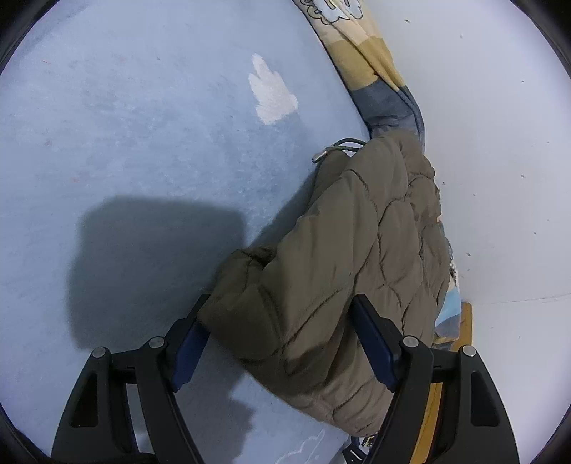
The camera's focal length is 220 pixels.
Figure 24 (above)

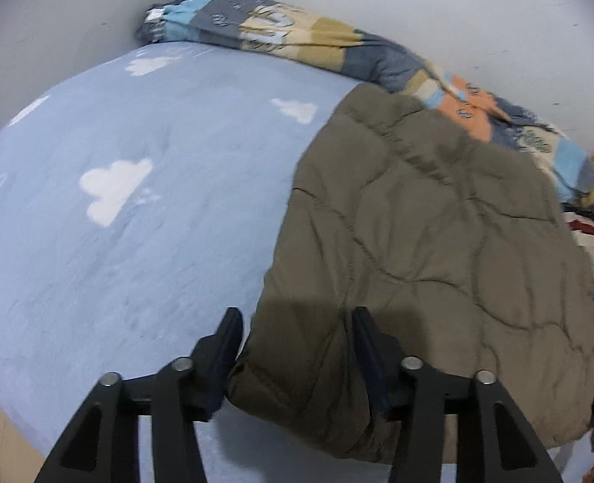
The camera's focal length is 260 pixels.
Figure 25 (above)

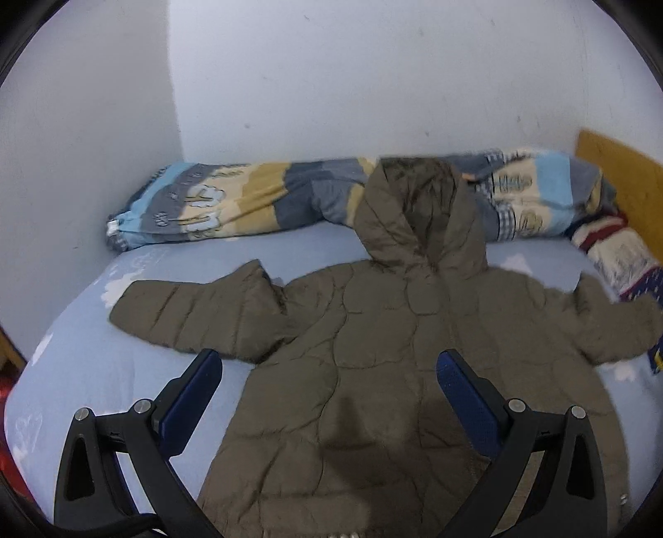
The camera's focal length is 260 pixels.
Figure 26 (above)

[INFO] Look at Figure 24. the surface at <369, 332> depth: 87 millimetres.
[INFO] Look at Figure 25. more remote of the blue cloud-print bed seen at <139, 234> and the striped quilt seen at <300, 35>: The striped quilt.
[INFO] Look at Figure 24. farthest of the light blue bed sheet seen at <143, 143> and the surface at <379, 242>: The surface at <379, 242>.
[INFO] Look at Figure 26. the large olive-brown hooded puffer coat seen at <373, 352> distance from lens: 292 millimetres.
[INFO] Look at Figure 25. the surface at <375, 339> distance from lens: 85 millimetres.
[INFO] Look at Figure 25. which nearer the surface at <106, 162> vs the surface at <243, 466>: The surface at <243, 466>.
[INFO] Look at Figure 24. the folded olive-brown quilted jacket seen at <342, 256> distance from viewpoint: 113 millimetres.
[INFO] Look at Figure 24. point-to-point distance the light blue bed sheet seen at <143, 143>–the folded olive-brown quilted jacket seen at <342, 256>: 121 millimetres.
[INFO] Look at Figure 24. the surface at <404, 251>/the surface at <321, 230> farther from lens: The surface at <404, 251>.
